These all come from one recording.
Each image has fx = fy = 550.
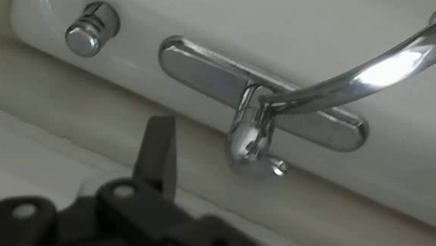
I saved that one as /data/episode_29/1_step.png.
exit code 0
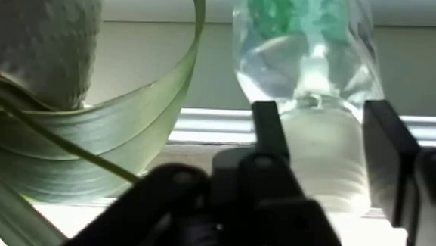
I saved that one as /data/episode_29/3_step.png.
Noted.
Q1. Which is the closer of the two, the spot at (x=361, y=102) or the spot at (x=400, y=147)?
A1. I'd say the spot at (x=400, y=147).

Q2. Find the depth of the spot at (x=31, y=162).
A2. Its depth is about 18.7 centimeters.

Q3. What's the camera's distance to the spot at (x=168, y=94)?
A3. Depth: 20.7 centimeters.

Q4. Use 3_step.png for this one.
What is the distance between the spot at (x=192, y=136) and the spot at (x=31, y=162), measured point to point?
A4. Close to 10.9 centimeters.

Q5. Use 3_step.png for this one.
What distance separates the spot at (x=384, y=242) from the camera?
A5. About 37.0 centimeters.

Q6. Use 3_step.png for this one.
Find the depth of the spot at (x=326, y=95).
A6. I'd say 17.3 centimeters.

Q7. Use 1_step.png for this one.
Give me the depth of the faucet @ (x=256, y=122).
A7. Around 55.4 centimeters.

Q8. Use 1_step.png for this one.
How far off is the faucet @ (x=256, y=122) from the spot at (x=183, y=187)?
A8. ~13.6 centimeters

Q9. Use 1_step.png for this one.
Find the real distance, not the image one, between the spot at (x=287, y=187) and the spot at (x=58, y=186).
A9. Roughly 26.4 centimeters.

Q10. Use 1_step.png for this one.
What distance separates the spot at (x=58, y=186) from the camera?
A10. The depth is 58.7 centimeters.

